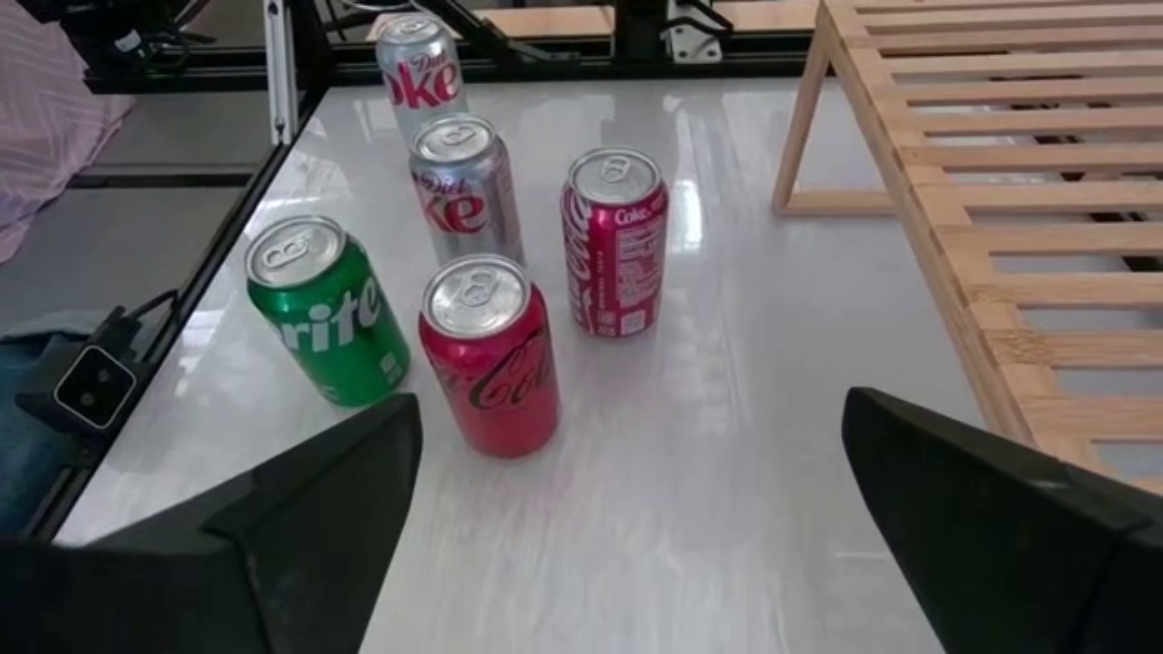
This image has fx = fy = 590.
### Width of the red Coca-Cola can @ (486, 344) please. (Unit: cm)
6.0 cm

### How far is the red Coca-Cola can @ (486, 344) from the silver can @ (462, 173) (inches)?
Best guess: 5.4 in.

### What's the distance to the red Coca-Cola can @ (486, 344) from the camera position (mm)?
Roughly 279 mm from the viewpoint.

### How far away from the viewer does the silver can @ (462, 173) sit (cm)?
It's about 36.6 cm away.

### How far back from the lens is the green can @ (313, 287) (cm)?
30.9 cm.

